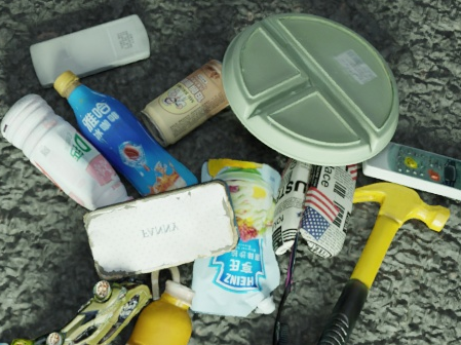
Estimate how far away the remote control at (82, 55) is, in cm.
120.0
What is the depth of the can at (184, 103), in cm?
116.8
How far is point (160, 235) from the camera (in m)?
1.054
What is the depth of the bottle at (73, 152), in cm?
114.8
